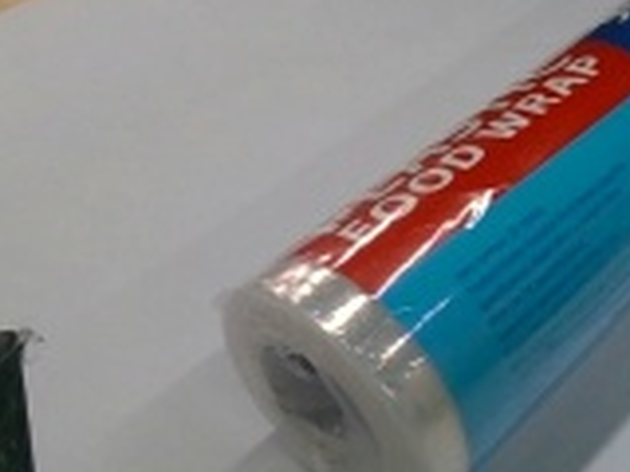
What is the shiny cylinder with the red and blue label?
A roll of plastic food wrap
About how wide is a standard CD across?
A standard CD is about 12 centimetres across.
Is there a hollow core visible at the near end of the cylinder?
Yes, the near end has a round hole in its middle.
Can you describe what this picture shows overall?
A packaged cylindrical item with a bright printed label lies diagonally on a plain, pale surface, with one open end facing the camera. A dark object pokes in at the lower left edge. The image is slightly blurry, and light glints off the shiny packaging.
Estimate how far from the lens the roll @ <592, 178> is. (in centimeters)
17.4 cm.
